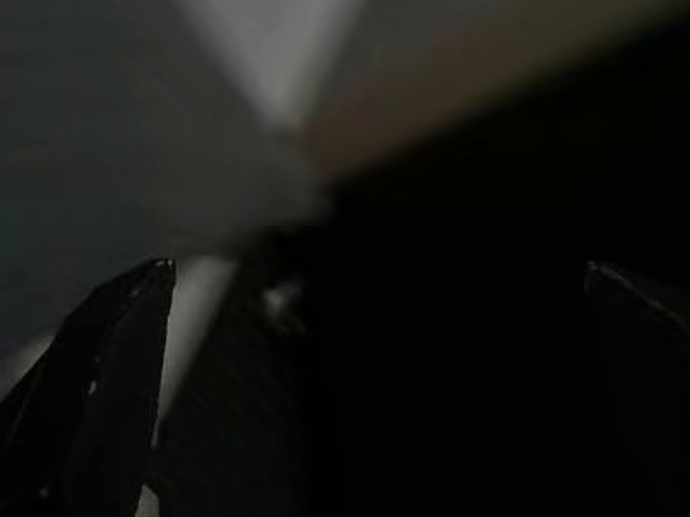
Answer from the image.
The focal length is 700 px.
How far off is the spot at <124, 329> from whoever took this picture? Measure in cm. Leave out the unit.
8.6

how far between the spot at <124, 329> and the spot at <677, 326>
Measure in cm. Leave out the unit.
6.9

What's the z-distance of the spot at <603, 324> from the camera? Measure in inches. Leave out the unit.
4.1

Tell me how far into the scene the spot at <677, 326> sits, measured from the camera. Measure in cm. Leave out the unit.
8.9

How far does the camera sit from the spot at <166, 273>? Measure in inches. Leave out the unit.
4.0

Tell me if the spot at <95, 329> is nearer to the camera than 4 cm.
no

